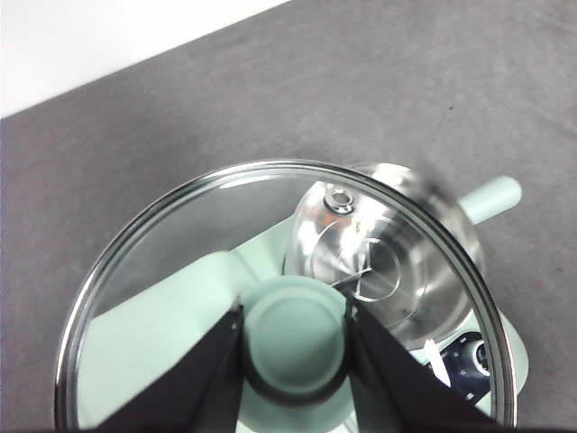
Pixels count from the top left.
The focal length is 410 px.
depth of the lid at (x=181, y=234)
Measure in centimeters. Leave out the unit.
45.0

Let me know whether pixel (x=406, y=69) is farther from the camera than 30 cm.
Yes

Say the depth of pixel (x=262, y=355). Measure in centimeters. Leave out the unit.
10.4

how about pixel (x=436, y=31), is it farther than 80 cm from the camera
No

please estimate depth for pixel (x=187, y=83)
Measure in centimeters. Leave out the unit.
54.7

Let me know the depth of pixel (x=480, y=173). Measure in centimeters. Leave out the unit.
53.2

